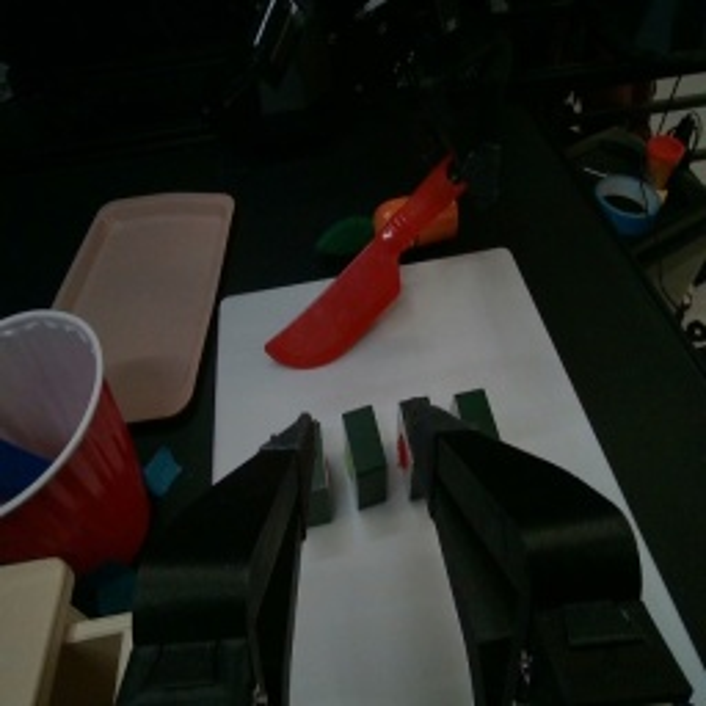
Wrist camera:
Question: Depth comparison between the point at column 583, row 668 and the point at column 613, row 478: which is farther?
Answer: point at column 613, row 478

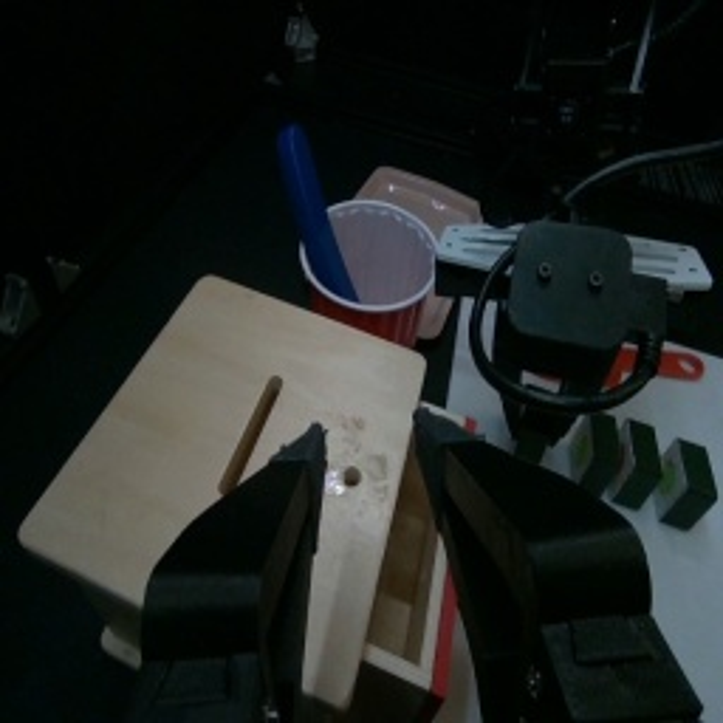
Question: Depth comparison between the point at column 659, row 591 and the point at column 343, row 676: which is farther?
Answer: point at column 659, row 591

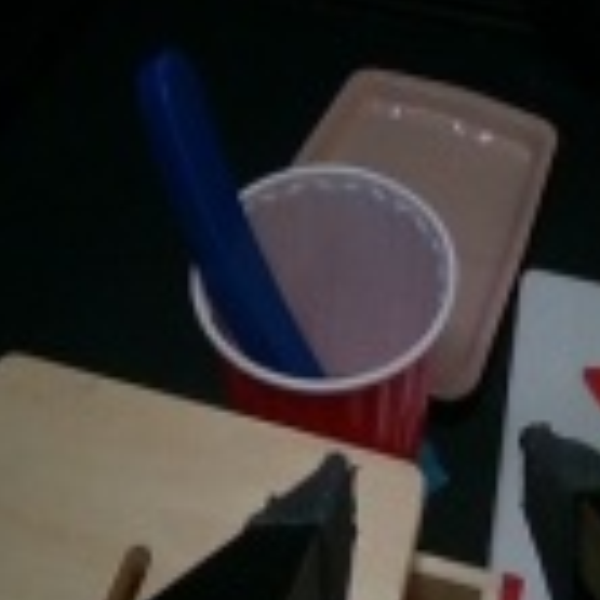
Question: Depth comparison between the point at column 94, row 597 and the point at column 527, row 40: which is farther?
Answer: point at column 527, row 40

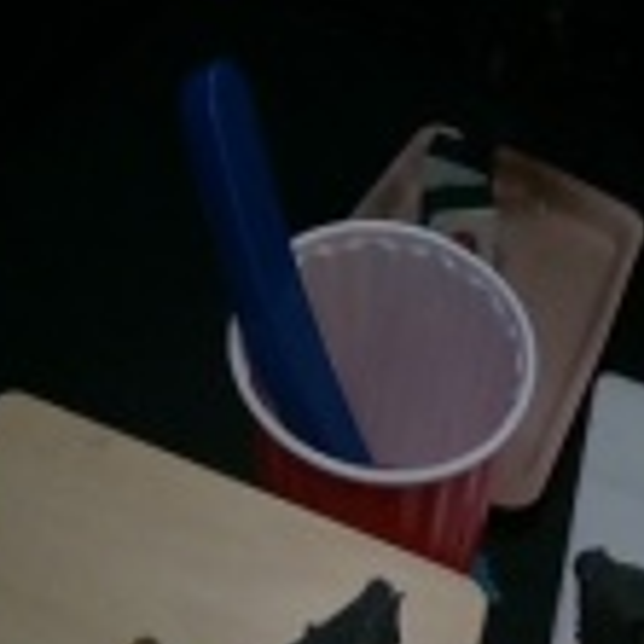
Question: Depth comparison between the point at column 484, row 356 and the point at column 298, row 571: which is farther?
Answer: point at column 484, row 356

